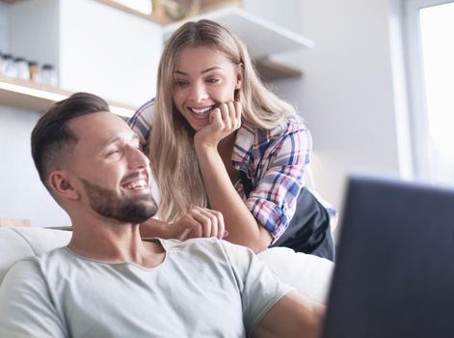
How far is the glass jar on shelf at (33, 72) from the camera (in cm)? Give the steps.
Endpoints: (33, 61), (35, 82)
Real size ≈ 8.5 cm
Apparent size = sqrt((35 - 33)^2 + (82 - 61)^2) = 21 px
Focal length ≈ 720 px
Distance from the camera = focal length * real size / apparent size = 720 * 8.5 / 21 = 291.4 cm
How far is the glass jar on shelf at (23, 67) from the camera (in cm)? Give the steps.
Endpoints: (21, 57), (24, 79)
Real size ≈ 9.0 cm
Apparent size = sqrt((24 - 21)^2 + (79 - 57)^2) = 22 px
Distance from the camera = focal length * real size / apparent size = 720 * 9.0 / 22 = 294.5 cm
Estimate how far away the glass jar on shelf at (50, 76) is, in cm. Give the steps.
Endpoints: (50, 64), (50, 85)
Real size ≈ 8.8 cm
Apparent size = 85 - 64 = 21 px
Distance from the camera = focal length * real size / apparent size = 720 * 8.8 / 21 = 301.7 cm
